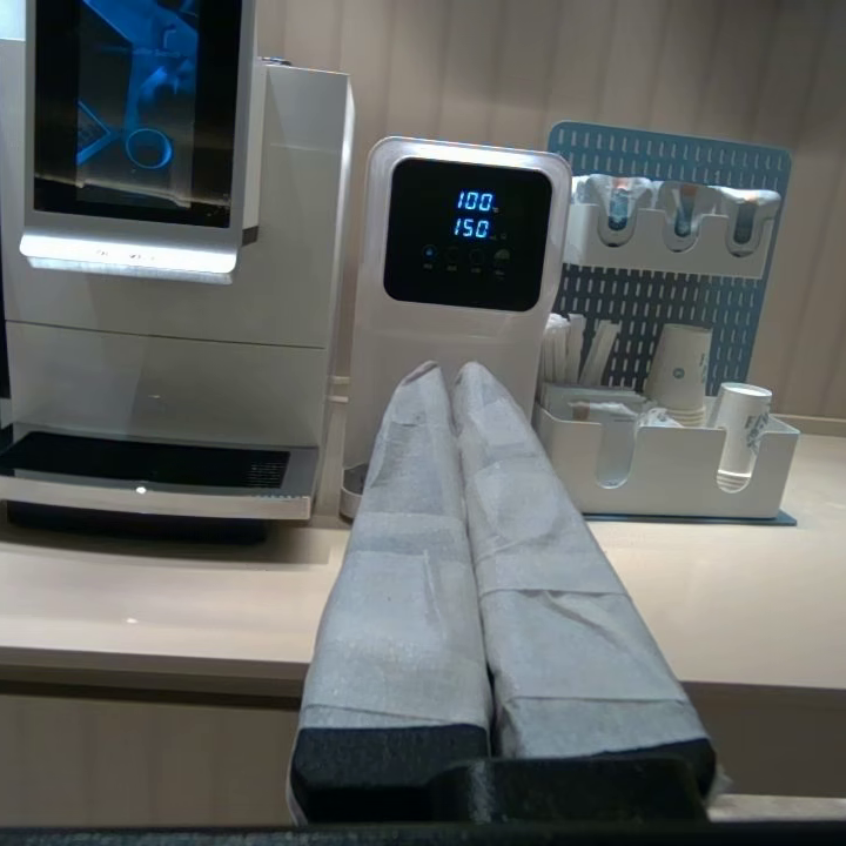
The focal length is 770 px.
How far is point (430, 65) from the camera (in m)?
1.041
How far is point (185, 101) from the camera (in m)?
0.556
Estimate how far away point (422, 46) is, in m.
1.033
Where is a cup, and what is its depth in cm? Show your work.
Pixel: (740, 409)
Endpoints: (721, 487), (748, 385)
Apparent size = √((748 − 721)² + (487 − 385)²) = 106 px
True size ≈ 11.1 cm
Depth = focal length × true size / apparent size = 770 × 11.1 / 106 = 80.6 cm
